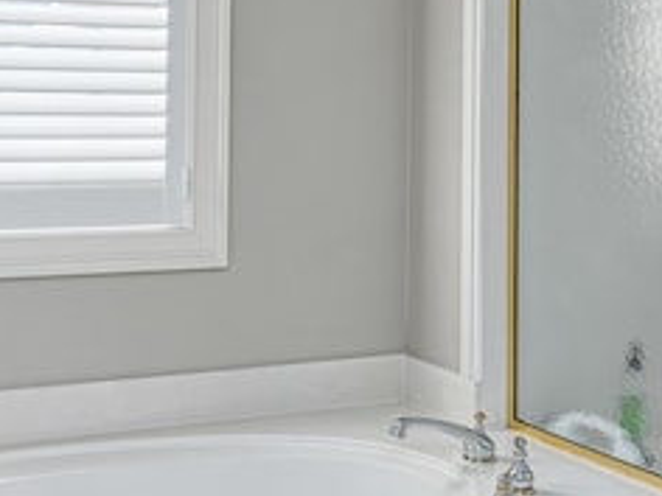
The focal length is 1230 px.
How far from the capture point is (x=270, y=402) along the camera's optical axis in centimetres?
275

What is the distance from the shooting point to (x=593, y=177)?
8.00ft

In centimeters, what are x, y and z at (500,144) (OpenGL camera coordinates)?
(36, 22, -264)

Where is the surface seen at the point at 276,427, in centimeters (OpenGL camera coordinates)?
(-12, -38, -266)

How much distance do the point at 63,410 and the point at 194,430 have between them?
0.29 meters

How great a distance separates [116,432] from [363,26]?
1.04 metres

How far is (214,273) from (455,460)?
24.6 inches

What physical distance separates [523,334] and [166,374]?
75cm

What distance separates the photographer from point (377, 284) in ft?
9.35

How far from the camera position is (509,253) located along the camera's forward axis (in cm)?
266

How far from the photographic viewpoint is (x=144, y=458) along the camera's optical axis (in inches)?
97.6

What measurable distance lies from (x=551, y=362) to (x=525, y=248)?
0.78ft

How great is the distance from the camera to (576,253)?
2492mm

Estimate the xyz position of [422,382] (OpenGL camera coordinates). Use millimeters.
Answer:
(200, -297, -2845)

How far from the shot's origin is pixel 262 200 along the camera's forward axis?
106 inches

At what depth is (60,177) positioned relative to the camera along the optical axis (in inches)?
96.5

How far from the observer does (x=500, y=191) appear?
8.69 feet

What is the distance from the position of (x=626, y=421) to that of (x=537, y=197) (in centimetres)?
48
